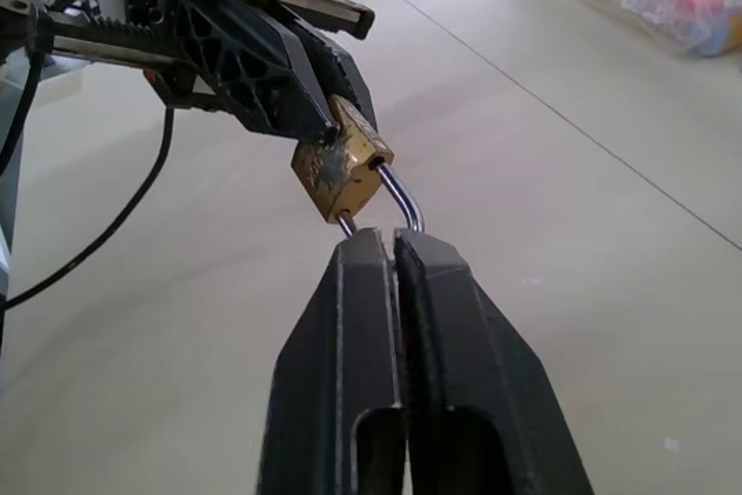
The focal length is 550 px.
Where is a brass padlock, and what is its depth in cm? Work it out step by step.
Position in the image: (339, 177)
Edge pixels: (304, 188), (374, 131)
Apparent span = √((374 − 304)² + (188 − 131)²) = 90 px
True span ≈ 2.2 cm
Distance from the camera = focal length × true span ÷ apparent span = 550 × 2.2 ÷ 90 = 13.4 cm
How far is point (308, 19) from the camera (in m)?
0.189
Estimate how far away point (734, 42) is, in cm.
37.5
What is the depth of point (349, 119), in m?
0.133
